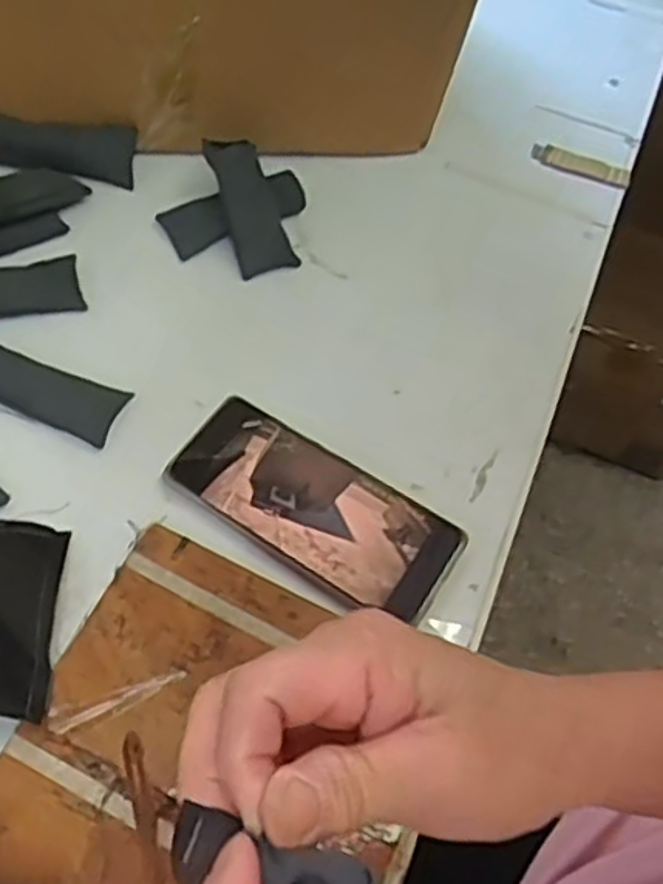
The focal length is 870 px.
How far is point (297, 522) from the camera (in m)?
0.48
